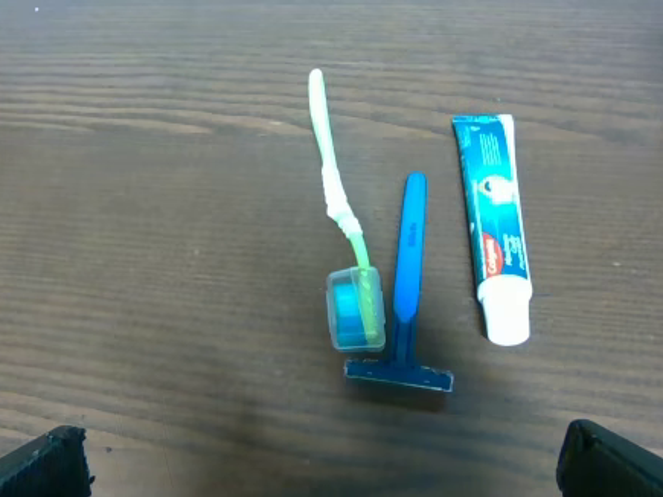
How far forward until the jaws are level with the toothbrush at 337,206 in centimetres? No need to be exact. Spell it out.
Seventeen centimetres.
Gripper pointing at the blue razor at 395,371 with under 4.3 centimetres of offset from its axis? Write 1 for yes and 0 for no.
0
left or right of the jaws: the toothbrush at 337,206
Right.
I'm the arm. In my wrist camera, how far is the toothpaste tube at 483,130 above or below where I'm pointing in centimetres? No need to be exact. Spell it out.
Three centimetres up.
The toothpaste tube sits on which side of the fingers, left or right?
Right.
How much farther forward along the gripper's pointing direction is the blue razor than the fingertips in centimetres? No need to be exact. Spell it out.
Nine centimetres.
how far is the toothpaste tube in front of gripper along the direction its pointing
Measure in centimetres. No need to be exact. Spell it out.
Nineteen centimetres.
